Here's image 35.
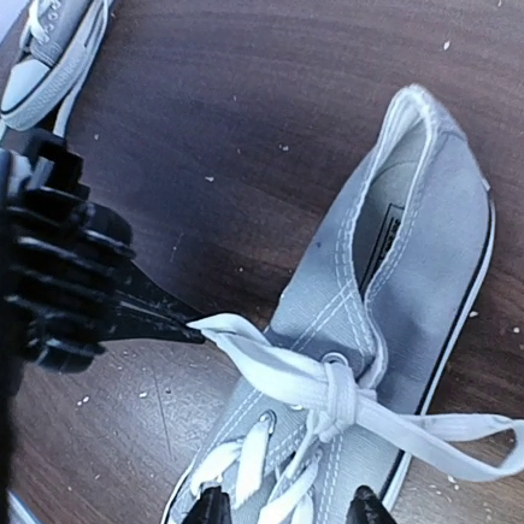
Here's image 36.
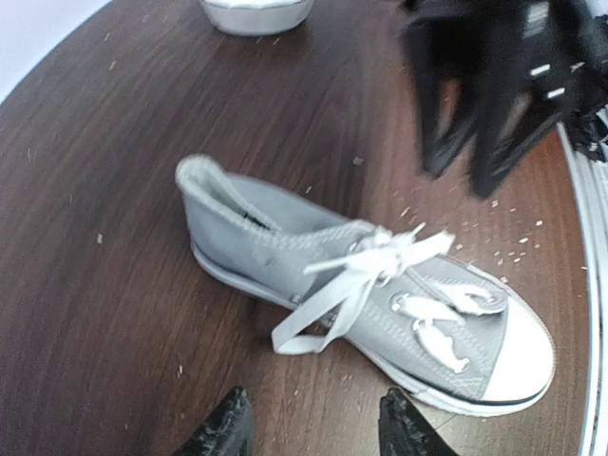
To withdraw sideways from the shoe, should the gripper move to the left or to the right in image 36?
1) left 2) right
1) left
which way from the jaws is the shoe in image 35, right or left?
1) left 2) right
1) left
